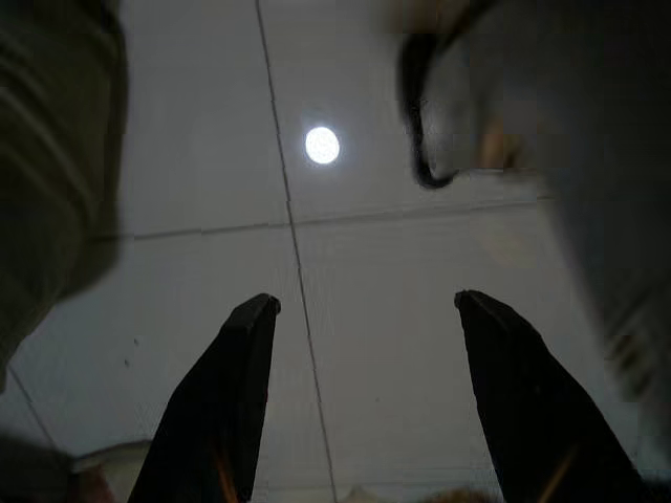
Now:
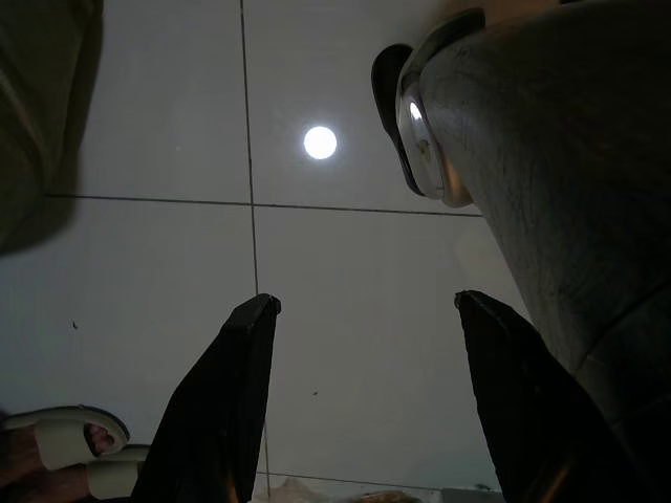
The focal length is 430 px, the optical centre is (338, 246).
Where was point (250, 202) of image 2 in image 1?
[289, 222]
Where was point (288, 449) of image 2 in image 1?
[351, 458]
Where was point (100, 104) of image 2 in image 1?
[132, 142]
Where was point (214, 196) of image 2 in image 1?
[253, 219]
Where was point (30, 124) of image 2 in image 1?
[75, 175]
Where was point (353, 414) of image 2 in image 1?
[413, 418]
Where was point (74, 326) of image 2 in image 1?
[126, 363]
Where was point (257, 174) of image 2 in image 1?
[294, 192]
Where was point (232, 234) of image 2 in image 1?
[275, 254]
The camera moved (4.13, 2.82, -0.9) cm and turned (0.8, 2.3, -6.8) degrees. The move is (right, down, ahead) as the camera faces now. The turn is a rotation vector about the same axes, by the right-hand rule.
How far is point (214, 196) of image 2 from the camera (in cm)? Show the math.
Match in image 1: (253, 219)
Lens distortion: small
Without the rotation = (253, 219) rotated by (-0.8, -2.3, 6.8) degrees = (239, 214)
Parallax in x = 239 - 214 = 25 px
Pixels from centre = 239 - 338 = -99 px
Depth = (focal length · move right - pixels from centre · move ahead) / parallax = (430 · 4.13 - (-99) · (-0.9)) / 25 = (1775.9 - 89.1) / 25 = 1686.8 / 25 = 67.5 cm
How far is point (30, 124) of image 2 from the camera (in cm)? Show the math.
Match in image 1: (75, 175)
Lens distortion: small
Without the rotation = (75, 175) rotated by (-0.8, -2.3, 6.8) degrees = (62, 147)
Parallax in x = 62 - 30 = 32 px
Pixels from centre = 62 - 338 = -276 px
Depth = (focal length · move right - pixels from centre · move ahead) / parallax = (430 · 4.13 - (-276) · (-0.9)) / 32 = (1775.9 - 248.4) / 32 = 1527.5 / 32 = 47.7 cm
